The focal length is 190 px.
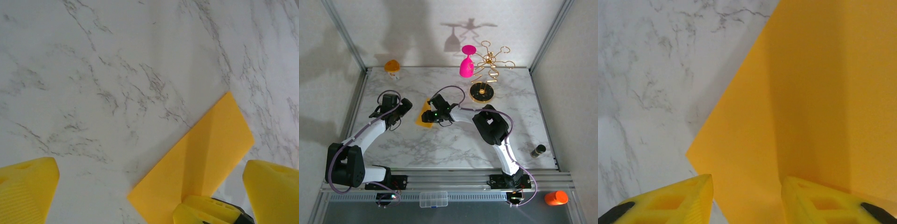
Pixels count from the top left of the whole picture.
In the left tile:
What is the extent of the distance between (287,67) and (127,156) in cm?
34.8

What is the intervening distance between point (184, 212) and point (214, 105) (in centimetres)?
13.9

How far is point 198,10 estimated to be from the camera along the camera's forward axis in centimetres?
23.6

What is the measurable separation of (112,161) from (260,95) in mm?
266

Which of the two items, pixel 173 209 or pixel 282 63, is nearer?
pixel 173 209

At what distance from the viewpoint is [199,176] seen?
0.791 feet

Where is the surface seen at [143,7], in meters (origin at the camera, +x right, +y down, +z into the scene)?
(-0.007, -0.113, 0.197)

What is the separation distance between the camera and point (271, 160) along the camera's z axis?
326 mm

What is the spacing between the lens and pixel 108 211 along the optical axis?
18.3 centimetres

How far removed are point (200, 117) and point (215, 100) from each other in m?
0.036

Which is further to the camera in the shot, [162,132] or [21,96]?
[162,132]

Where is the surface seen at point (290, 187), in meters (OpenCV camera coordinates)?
(0.050, 0.027, 0.065)

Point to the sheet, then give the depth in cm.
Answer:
(201, 150), 24.2 cm

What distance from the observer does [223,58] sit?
26.0 cm

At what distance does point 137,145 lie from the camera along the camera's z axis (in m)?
0.197

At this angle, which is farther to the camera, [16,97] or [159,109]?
[159,109]

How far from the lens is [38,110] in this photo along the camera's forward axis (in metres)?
0.152

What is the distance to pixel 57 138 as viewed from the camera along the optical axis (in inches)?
6.27
